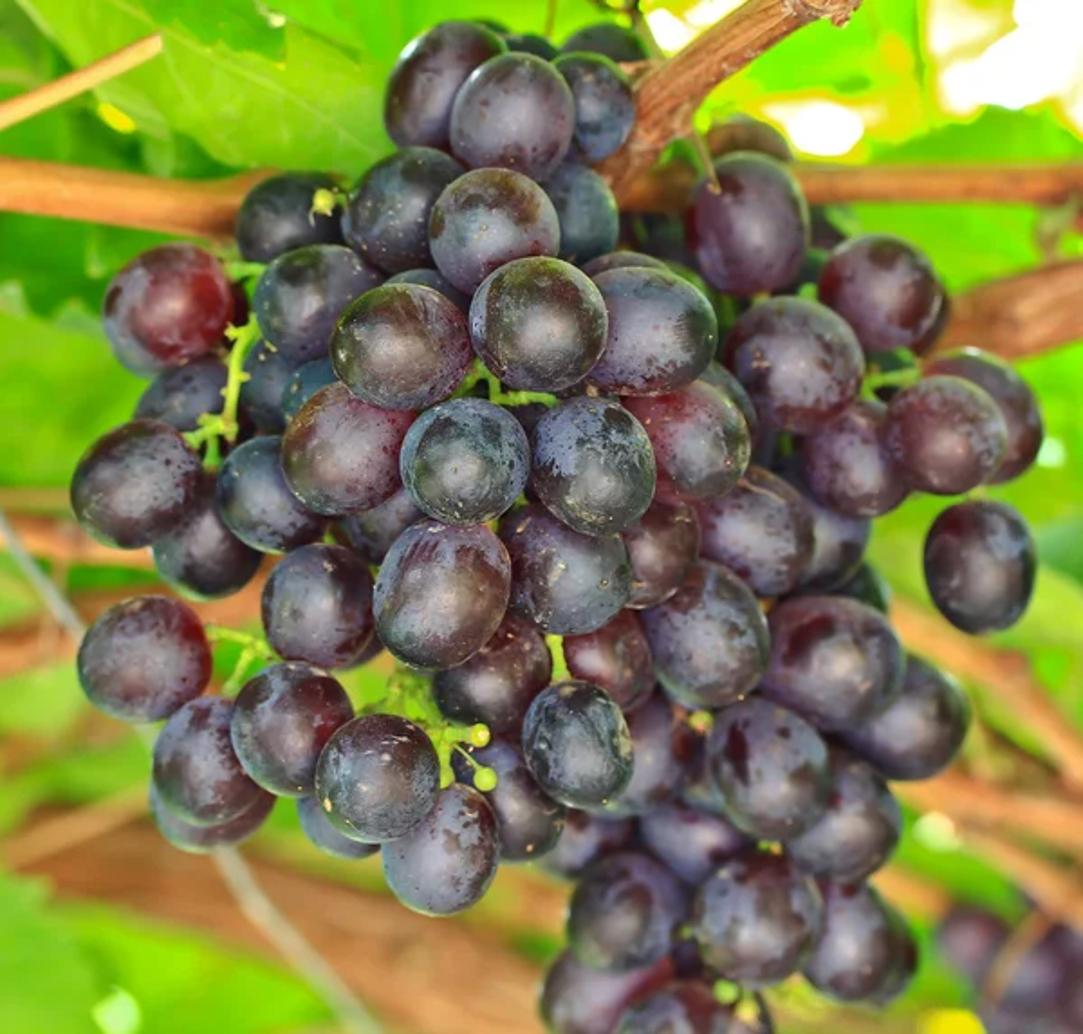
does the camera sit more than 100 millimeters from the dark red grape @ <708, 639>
Yes
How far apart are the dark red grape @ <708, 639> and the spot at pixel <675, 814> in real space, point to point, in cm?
4.5 centimeters
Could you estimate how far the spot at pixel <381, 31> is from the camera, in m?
0.350 meters
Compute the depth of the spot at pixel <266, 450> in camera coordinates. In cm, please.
27.2 centimeters
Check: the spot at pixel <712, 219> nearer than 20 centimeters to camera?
No
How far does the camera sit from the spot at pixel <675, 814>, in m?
0.303 meters
